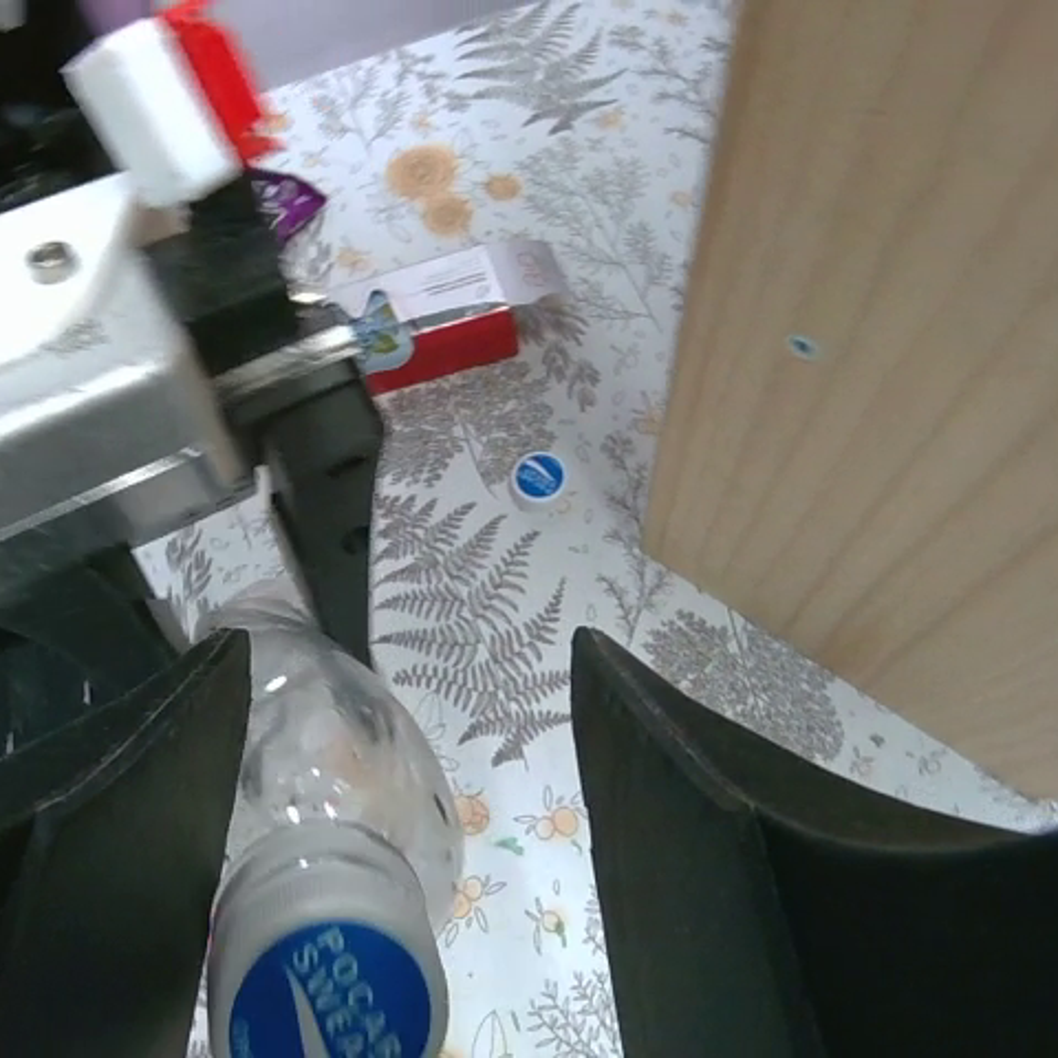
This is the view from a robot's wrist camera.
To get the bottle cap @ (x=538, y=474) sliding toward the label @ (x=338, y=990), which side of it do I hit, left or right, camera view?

right

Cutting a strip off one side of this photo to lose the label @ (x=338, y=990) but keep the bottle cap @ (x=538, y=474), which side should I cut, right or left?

left

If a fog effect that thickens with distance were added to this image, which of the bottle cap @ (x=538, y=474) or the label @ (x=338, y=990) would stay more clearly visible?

the label

